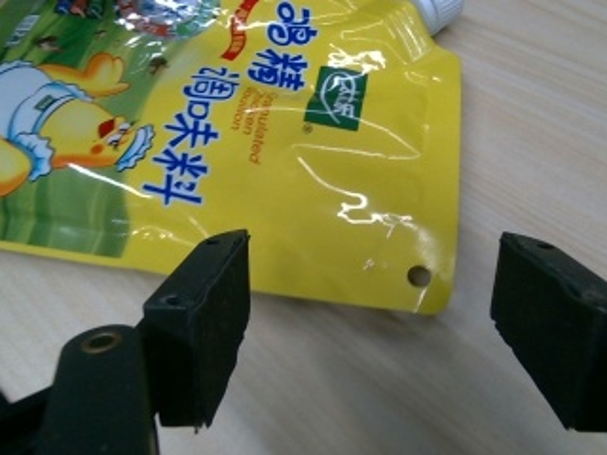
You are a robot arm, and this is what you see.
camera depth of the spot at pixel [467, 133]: 6.1 inches
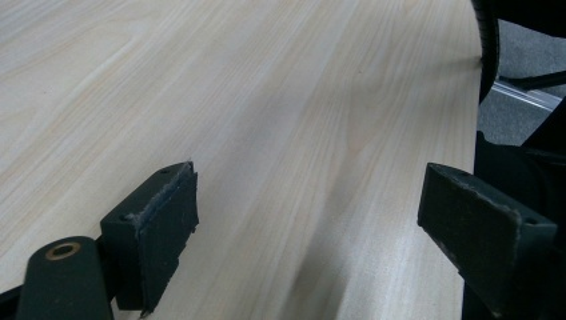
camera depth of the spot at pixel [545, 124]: 12.5 inches
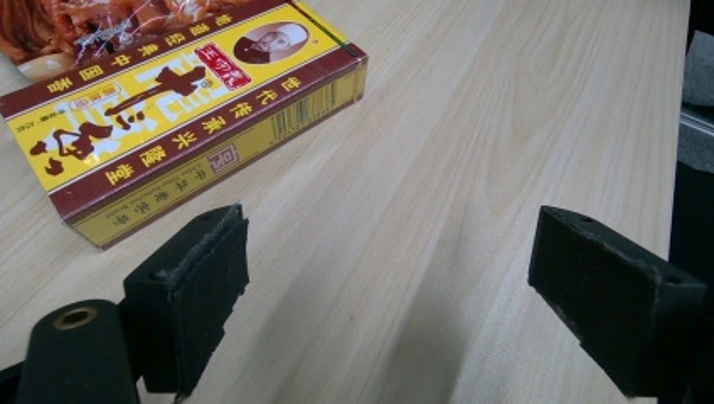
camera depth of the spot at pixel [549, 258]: 3.4 inches
